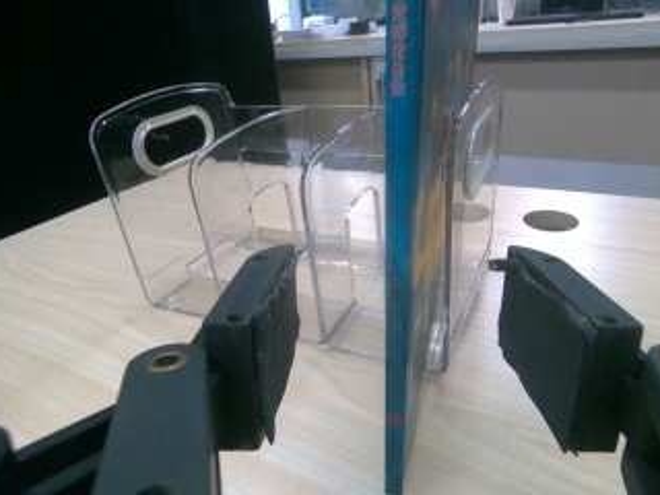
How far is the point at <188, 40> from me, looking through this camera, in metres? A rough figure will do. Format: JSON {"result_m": 1.45}
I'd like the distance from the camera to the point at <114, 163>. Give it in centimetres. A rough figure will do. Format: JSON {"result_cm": 31}
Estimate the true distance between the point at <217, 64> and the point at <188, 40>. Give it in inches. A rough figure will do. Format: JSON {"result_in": 4}
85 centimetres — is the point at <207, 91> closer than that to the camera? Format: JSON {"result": true}
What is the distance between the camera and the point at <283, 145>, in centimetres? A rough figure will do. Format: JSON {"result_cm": 36}
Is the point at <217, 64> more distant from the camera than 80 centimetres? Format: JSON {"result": true}
